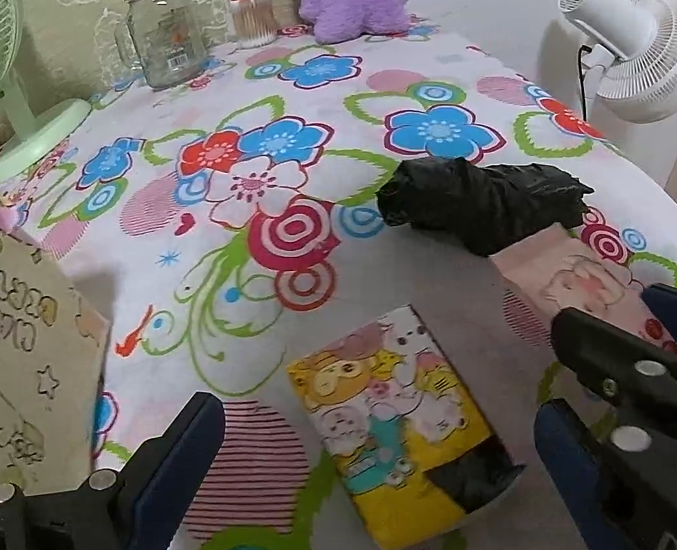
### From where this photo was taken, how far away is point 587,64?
The depth is 0.489m.

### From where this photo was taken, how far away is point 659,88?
The depth is 0.403m.

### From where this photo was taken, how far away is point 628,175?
The depth is 0.206m.

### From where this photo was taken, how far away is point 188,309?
The depth is 0.186m.

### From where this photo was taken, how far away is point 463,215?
The depth is 0.167m.

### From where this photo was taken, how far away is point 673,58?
The depth is 0.365m.

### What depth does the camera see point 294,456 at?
I'd say 0.134m.

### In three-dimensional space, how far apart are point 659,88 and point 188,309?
Around 0.656m, point to point.

